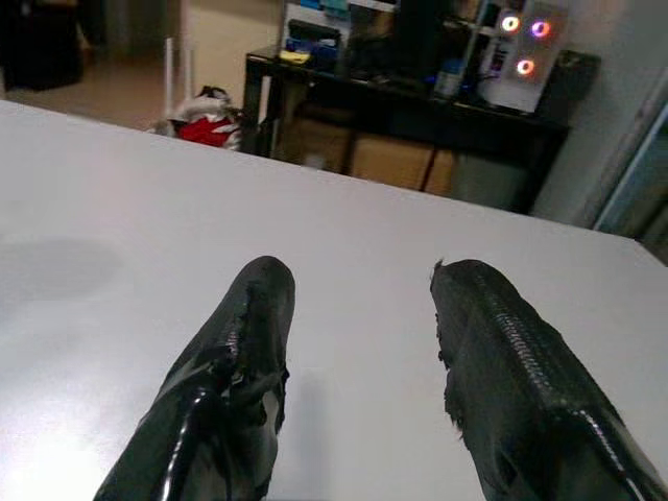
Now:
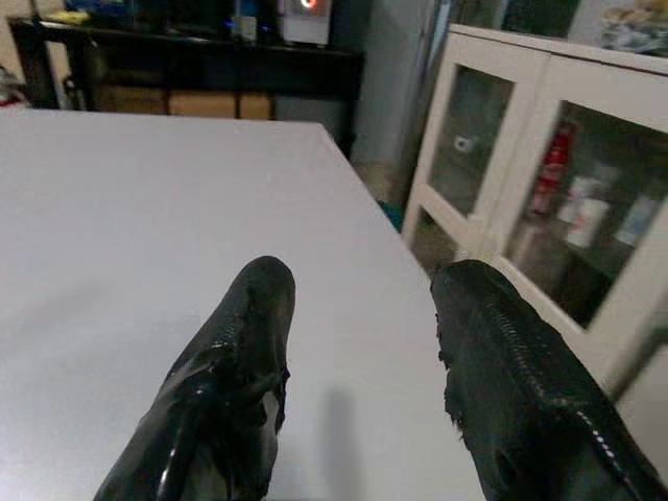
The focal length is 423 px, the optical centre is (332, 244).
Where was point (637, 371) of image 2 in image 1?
out of view
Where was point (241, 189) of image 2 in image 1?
[619, 371]
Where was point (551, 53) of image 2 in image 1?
out of view
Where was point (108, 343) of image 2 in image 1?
out of view
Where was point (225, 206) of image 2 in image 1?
[626, 405]
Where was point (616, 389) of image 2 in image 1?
out of view
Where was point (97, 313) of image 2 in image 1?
out of view
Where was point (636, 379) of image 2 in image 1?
out of view
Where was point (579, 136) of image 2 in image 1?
out of view
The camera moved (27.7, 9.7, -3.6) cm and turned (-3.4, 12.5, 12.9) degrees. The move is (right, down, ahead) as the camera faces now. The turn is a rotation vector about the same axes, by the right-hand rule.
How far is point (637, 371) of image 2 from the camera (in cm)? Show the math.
Match in image 1: out of view, so can't triangulate
Depth by eye ≈ 60.6 cm
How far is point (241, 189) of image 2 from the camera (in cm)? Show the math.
Match in image 1: (619, 371)
Lens distortion: small
With the camera's turn undone = (619, 371) rotated by (3.4, -12.5, -12.9) degrees = (513, 282)
Disparity in x = 513 − 241 = 272 px
Pixels from centre = 513 − 332 = 181 px
Depth = (focal length × move right − pixels from centre × move ahead) ÷ disparity = (423 × 27.7 − 181 × (-3.6)) ÷ 272 = (11717.1 − (-651.6)) ÷ 272 = 12368.7 ÷ 272 = 45.5 cm
